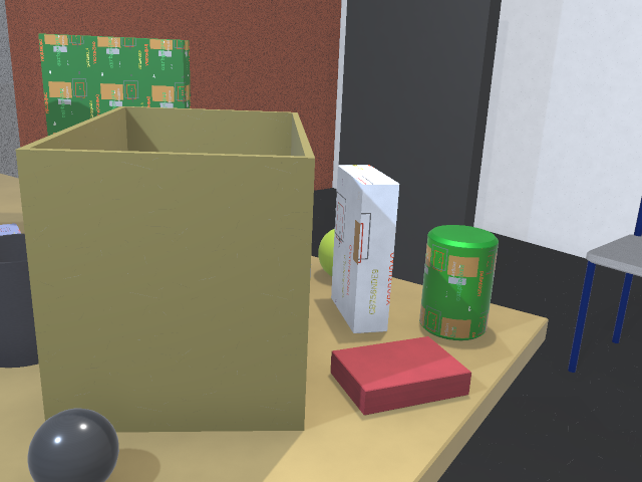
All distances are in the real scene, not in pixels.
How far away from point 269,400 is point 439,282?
245 millimetres

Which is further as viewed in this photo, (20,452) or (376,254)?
(376,254)

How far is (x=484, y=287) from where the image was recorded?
63.9 centimetres

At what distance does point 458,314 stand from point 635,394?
1826mm

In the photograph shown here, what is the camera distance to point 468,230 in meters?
0.666

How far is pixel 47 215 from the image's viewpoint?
422mm

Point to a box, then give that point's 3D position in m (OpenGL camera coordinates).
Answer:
[398, 375], at (0.068, -0.117, -0.533)

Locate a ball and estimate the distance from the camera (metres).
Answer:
(73,448), 0.385 metres

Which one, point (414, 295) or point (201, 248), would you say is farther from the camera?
point (414, 295)

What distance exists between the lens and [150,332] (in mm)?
454

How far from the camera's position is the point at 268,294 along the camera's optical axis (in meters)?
0.452

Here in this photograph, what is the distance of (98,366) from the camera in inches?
18.09

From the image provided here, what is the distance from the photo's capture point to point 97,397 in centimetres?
46.7

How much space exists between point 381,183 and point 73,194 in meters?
0.304

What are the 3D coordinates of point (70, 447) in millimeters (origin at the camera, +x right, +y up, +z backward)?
(-157, -130, -384)

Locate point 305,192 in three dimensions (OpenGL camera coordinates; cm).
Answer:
(-1.1, 3.4, -43.1)

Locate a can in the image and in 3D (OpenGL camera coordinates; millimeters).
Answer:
(457, 281), at (142, -42, -632)

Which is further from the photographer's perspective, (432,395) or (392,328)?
(392,328)

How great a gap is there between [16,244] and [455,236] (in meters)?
0.448

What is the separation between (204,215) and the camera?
43.0cm
